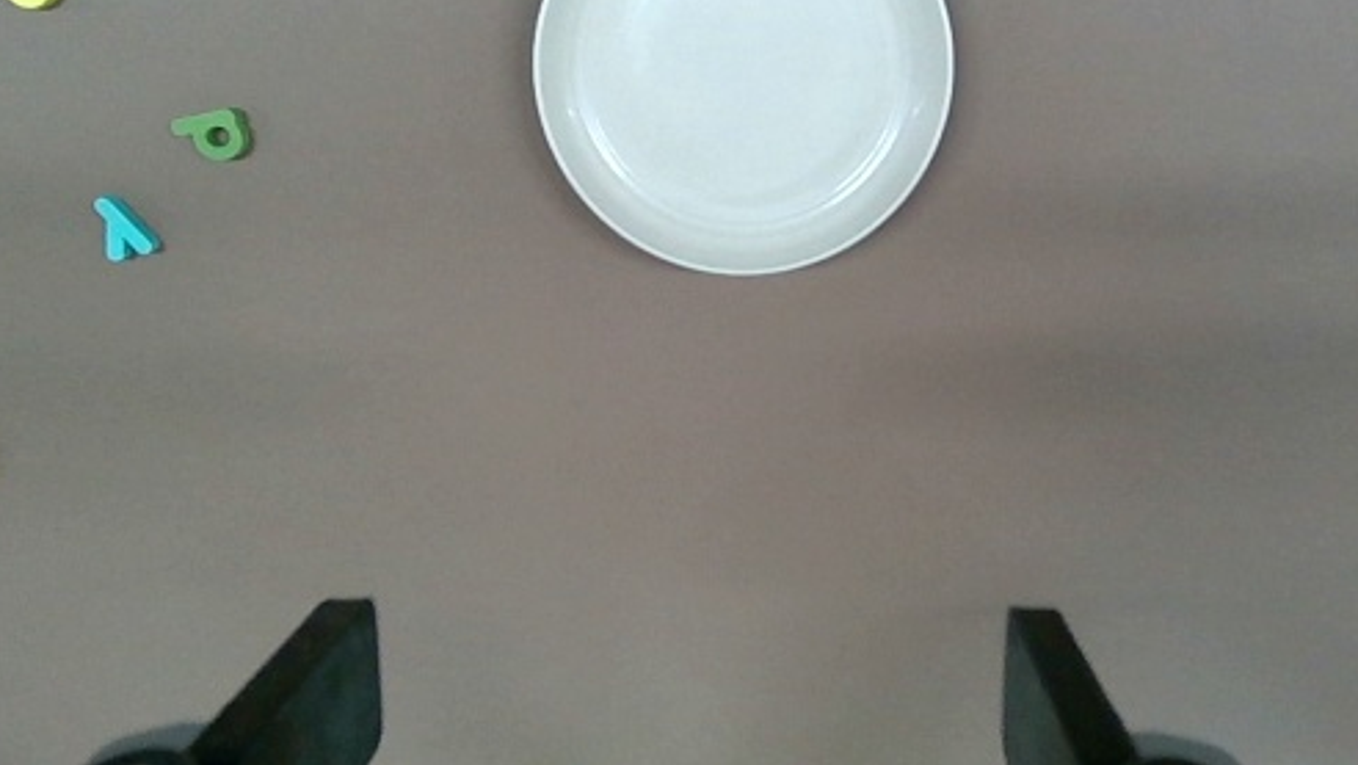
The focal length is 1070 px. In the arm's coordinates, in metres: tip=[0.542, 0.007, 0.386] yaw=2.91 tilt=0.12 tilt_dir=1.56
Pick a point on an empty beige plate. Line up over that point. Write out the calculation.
Empty beige plate: pixel (746, 59)
Going straight down, the gripper lands at: (722, 185)
Error right in the image ~ 0.013 m
Error up in the image ~ 0.063 m
Image right, in the arm's axes = (cos(yaw), sin(yaw)) = (cos(2.91), sin(2.91)) = (-0.973, 0.230)
Image up, in the arm's axes = (-sin(yaw), cos(yaw)) = (-0.230, -0.973)
Move = error right * image right + error up * image up = 0.013 * (-0.973, 0.230) + 0.063 * (-0.230, -0.973) = (-0.027, -0.058) m
New position = tip + move = (0.542, 0.007) + (-0.027, -0.058) = (0.515, -0.051) m
Distance to move = sqrt((-0.027)**2 + (-0.058)**2) = 0.064 m
Lined up to begin with (within 0.02 m)? 0.064 >= 0.02, so no
